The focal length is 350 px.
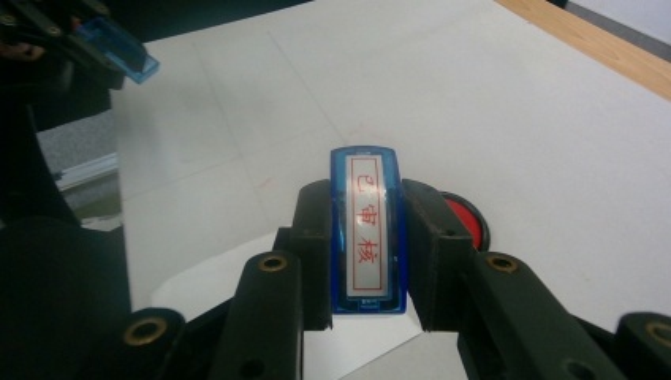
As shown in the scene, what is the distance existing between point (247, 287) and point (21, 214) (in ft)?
1.576

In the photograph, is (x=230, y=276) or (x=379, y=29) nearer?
(x=230, y=276)

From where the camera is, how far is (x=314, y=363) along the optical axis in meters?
0.208

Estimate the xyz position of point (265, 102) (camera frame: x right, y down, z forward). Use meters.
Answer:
(-0.073, -0.092, 0.362)

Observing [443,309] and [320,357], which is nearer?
[443,309]

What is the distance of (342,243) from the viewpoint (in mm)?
87

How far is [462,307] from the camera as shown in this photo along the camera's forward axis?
0.076 metres

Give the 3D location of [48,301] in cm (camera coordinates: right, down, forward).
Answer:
(-21.4, 8.4, 25.5)

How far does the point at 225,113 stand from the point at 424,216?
317 millimetres

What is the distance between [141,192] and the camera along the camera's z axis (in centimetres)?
29.8

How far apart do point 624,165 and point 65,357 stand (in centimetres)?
45.0

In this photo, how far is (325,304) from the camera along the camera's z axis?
78 millimetres

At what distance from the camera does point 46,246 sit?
0.284 meters

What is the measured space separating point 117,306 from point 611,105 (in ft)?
1.557

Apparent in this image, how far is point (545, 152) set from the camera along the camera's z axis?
301 millimetres

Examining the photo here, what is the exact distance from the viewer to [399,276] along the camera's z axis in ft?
0.281

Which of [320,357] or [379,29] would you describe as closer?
[320,357]
